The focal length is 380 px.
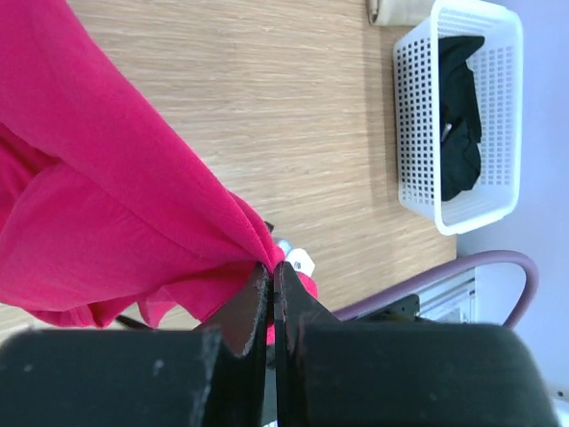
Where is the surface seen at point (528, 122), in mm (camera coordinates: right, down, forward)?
(453, -169, 698)

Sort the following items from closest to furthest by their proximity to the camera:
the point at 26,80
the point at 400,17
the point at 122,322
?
the point at 26,80
the point at 122,322
the point at 400,17

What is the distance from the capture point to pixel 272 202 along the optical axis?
1.703 ft

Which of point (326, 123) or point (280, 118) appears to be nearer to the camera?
point (280, 118)

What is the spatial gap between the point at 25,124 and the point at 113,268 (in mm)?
80

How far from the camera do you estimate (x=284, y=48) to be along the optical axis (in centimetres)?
50.8

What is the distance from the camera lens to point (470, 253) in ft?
2.773

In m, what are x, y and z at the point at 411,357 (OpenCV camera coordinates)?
(0.011, 0.012, 0.032)

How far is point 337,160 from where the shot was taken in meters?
0.581

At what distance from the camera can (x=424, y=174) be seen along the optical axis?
0.586 meters

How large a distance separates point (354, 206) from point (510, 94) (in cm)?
36.7

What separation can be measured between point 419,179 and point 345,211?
128mm

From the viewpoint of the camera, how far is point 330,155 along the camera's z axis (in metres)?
0.571

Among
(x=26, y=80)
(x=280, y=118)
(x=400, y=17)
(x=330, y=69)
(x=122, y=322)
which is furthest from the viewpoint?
(x=400, y=17)

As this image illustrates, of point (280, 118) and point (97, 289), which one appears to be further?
point (280, 118)

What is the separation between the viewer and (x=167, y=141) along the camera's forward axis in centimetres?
16.2

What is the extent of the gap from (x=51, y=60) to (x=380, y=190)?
546 millimetres

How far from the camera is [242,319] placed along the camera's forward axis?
84 mm

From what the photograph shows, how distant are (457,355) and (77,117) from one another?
0.182 meters

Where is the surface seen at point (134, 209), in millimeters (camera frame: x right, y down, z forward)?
(-68, -2, 170)

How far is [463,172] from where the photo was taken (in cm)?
69.1

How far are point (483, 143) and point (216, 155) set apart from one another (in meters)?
0.541

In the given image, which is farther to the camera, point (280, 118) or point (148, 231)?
point (280, 118)
